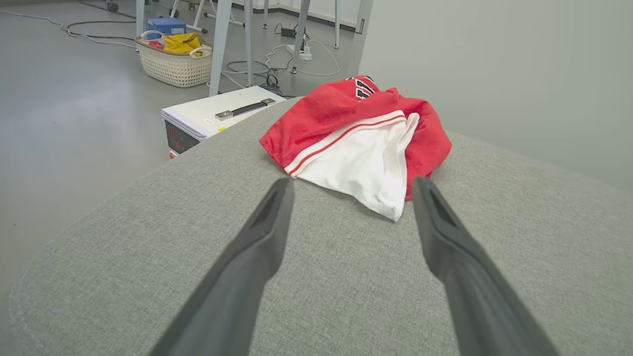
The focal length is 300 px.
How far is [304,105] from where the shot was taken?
0.355 meters

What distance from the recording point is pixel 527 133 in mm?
635

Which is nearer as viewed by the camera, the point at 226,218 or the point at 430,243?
the point at 430,243

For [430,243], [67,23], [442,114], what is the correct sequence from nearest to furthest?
[430,243] → [442,114] → [67,23]

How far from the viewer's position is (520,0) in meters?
0.529

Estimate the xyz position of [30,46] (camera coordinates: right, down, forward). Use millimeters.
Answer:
(-1552, -714, 1644)

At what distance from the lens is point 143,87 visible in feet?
4.429

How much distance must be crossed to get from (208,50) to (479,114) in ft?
3.857

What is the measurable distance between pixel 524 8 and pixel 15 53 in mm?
2219

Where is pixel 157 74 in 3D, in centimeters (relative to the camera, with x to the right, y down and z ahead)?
(-70.4, -46.3, 136.1)

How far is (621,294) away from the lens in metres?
0.235

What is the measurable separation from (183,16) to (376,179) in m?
2.589

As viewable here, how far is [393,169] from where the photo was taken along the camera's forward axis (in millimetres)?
298

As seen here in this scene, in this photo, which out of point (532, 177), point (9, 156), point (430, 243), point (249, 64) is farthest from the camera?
point (249, 64)

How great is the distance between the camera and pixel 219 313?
0.065 m

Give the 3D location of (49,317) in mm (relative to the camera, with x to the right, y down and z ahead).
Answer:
(-185, 97, 216)

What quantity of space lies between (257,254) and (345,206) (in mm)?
222

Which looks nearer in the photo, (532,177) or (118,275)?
(118,275)

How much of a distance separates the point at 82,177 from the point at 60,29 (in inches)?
67.32

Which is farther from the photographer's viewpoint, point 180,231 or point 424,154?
point 424,154

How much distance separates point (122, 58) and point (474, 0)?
5.768 ft

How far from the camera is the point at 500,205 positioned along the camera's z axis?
31.5 centimetres

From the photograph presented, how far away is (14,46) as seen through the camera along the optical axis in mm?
1632
